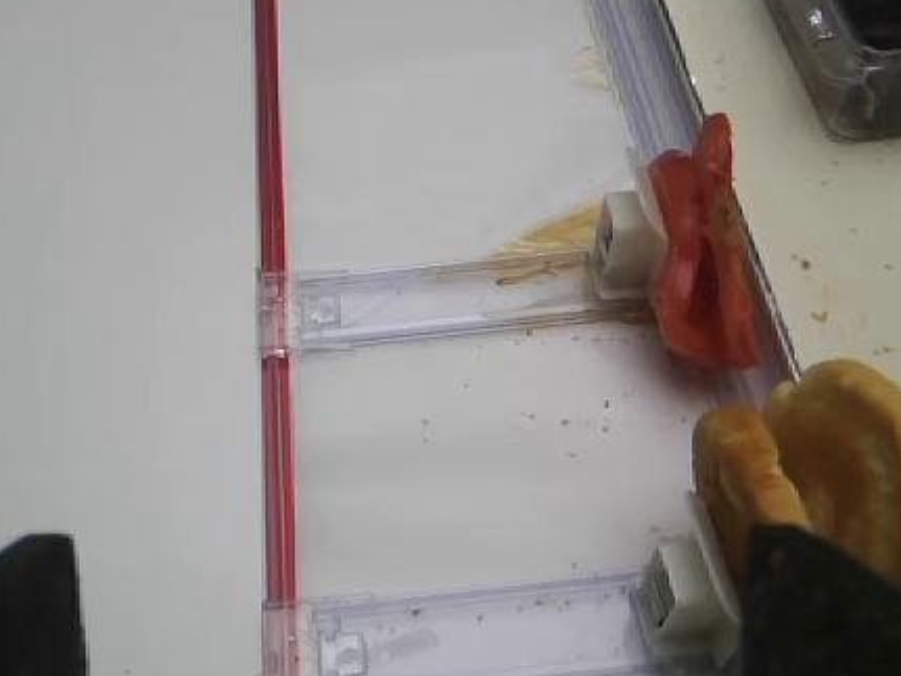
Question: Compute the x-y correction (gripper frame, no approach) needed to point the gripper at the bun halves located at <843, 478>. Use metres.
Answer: 0.120 m to the right, 0.062 m down

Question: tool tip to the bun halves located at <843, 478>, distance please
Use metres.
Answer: roughly 0.200 m

